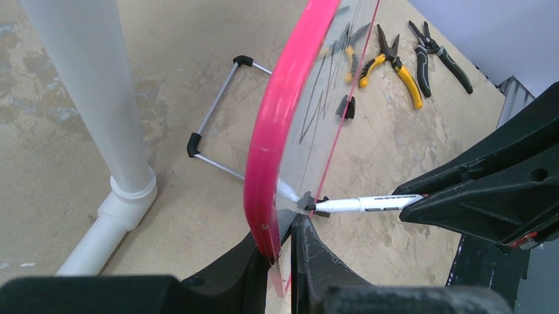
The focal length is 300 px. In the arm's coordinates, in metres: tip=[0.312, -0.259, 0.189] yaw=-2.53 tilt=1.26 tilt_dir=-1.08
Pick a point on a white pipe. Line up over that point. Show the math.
White pipe: pixel (76, 24)
Spot straight below the gripper: (230, 259)
Gap right in the image: about -0.089 m
Gap up in the image: about 0.050 m
Image right, in the arm's axes = (cos(yaw), sin(yaw)) = (cos(-2.53), sin(-2.53)) = (-0.819, -0.574)
Image up, in the arm's axes = (-sin(yaw), cos(yaw)) = (0.574, -0.819)
Move = gap right * image right + gap up * image up = -0.089 * (-0.819, -0.574) + 0.050 * (0.574, -0.819) = (0.102, 0.010) m
New position = tip + move = (0.312, -0.259) + (0.102, 0.010) = (0.414, -0.249) m
Length of the move = sqrt(0.102^2 + 0.010^2) = 0.102 m
Lined up already (within 0.02 m)? 0.102 >= 0.02, so no
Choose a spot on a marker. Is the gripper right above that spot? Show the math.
Marker: pixel (387, 203)
Spot straight below the gripper: (230, 259)
Gap right in the image: about 0.077 m
Gap up in the image: about 0.023 m
Image right, in the arm's axes = (cos(yaw), sin(yaw)) = (cos(-2.53), sin(-2.53)) = (-0.819, -0.574)
Image up, in the arm's axes = (-sin(yaw), cos(yaw)) = (0.574, -0.819)
Move = gap right * image right + gap up * image up = 0.077 * (-0.819, -0.574) + 0.023 * (0.574, -0.819) = (-0.050, -0.063) m
New position = tip + move = (0.312, -0.259) + (-0.050, -0.063) = (0.262, -0.322) m
Length of the move = sqrt((-0.050)^2 + (-0.063)^2) = 0.080 m
Lined up (within 0.02 m)? 0.080 >= 0.02, so no
